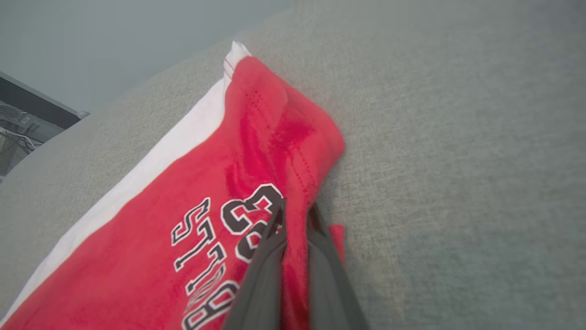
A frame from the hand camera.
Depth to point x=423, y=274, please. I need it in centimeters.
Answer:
Point x=423, y=274 sits about 7.1 cm away.
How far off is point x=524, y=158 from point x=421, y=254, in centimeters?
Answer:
About 4.6 cm, straight-line.
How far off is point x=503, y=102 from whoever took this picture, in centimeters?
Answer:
It's about 8.0 cm away.
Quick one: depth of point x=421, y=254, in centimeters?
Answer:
Roughly 7.4 cm.
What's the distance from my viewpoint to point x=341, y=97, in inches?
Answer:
Depth: 4.5 in.
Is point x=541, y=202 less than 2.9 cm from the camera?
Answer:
Nope.
